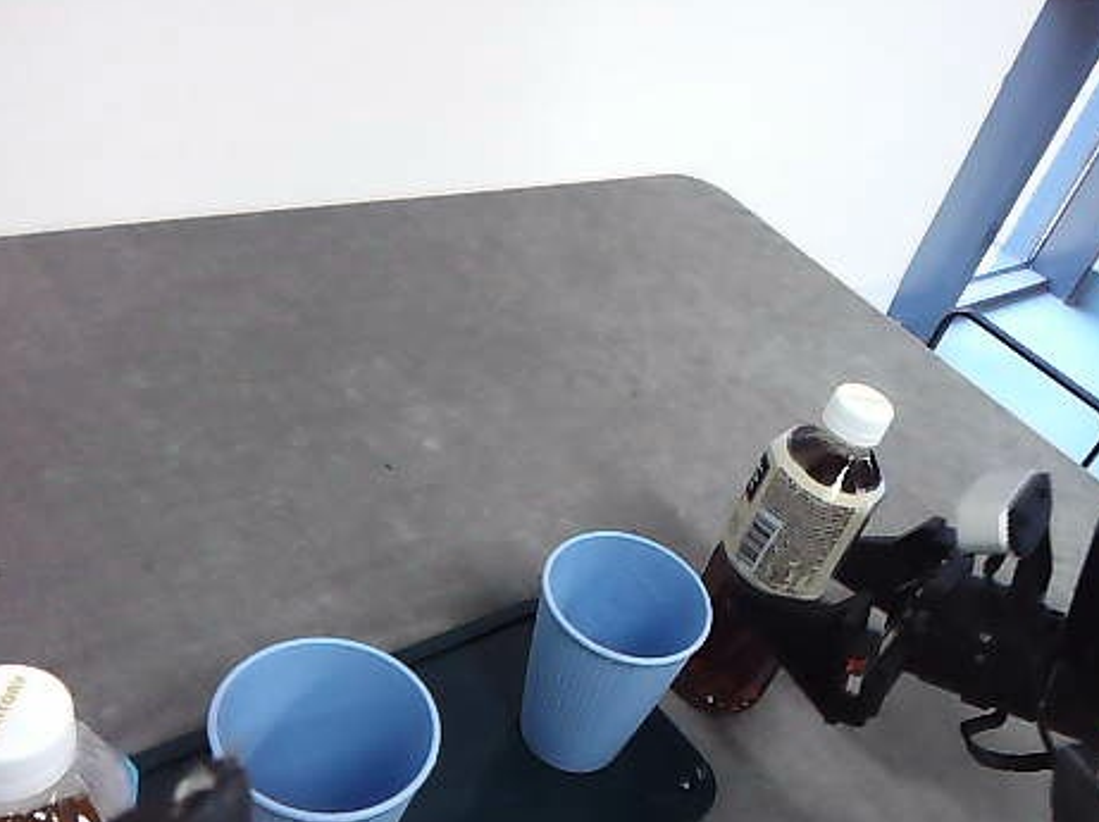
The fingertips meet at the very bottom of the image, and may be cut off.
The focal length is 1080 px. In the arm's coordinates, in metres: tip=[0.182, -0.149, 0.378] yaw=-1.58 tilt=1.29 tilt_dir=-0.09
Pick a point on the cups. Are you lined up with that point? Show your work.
Cups: at (323, 749)
Going straight down, the gripper lands: below the picture
Gap right in the picture ≈ -0.067 m
Gap up in the picture ≈ 0.226 m
Picture right, in the arm's axes = (cos(yaw), sin(yaw)) = (cos(-1.58), sin(-1.58)) = (-0.009, -1.000)
Picture up, in the arm's axes = (-sin(yaw), cos(yaw)) = (1.000, -0.009)
Move = gap right * picture right + gap up * picture up = -0.067 * (-0.009, -1.000) + 0.226 * (1.000, -0.009) = (0.227, 0.065) m
Goal = tip + move = (0.182, -0.149) + (0.227, 0.065) = (0.409, -0.084) m
Distance to move = sqrt(0.227^2 + 0.065^2) = 0.236 m
Lined up (within 0.02 m)? 0.236 >= 0.02, so no
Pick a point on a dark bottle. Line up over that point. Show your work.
Dark bottle: at (792, 534)
Going straight down, the gripper lands: below the picture
Gap right in the picture ≈ 0.129 m
Gap up in the picture ≈ 0.347 m
Picture right, in the arm's axes = (cos(yaw), sin(yaw)) = (cos(-1.58), sin(-1.58)) = (-0.009, -1.000)
Picture up, in the arm's axes = (-sin(yaw), cos(yaw)) = (1.000, -0.009)
Move = gap right * picture right + gap up * picture up = 0.129 * (-0.009, -1.000) + 0.347 * (1.000, -0.009) = (0.346, -0.132) m
Goal = tip + move = (0.182, -0.149) + (0.346, -0.132) = (0.528, -0.281) m
Distance to move = sqrt(0.346^2 + (-0.132)^2) = 0.370 m
Already lined up (within 0.02 m)? 0.370 >= 0.02, so no
